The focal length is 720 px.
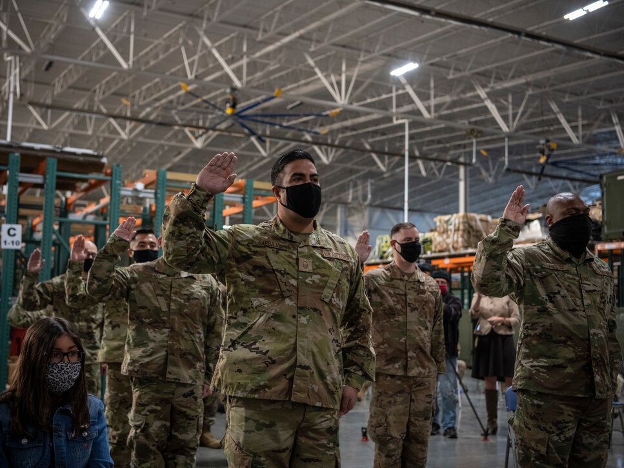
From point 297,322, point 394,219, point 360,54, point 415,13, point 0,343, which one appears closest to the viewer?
point 297,322

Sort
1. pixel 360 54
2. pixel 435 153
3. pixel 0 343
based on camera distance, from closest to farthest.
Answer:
pixel 0 343, pixel 360 54, pixel 435 153

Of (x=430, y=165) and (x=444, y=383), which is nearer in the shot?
(x=444, y=383)

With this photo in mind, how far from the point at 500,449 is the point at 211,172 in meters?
5.78

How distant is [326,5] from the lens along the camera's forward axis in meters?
15.6

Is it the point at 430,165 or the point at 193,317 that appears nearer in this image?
the point at 193,317

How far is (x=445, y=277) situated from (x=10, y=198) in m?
5.05

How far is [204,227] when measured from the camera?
2.90 m

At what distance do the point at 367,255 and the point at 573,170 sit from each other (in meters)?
20.6

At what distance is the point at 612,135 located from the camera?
24896mm

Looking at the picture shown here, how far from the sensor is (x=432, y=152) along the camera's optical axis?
2815 cm

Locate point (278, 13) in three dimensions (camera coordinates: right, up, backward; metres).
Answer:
(-0.74, 4.82, -15.82)

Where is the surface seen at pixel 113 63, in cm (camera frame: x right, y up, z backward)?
(-544, 468, -1983)

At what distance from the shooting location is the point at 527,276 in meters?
3.91

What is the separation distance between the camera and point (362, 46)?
17761mm

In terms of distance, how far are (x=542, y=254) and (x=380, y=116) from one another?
1900cm

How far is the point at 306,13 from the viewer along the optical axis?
15.7 metres

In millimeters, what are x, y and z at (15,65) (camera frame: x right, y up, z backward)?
(-7468, 4238, -18186)

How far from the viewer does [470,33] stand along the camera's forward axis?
666 inches

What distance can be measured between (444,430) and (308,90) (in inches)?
580

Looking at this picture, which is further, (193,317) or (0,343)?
(0,343)

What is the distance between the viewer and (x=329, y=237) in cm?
328

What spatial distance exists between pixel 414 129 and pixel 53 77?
38.7ft
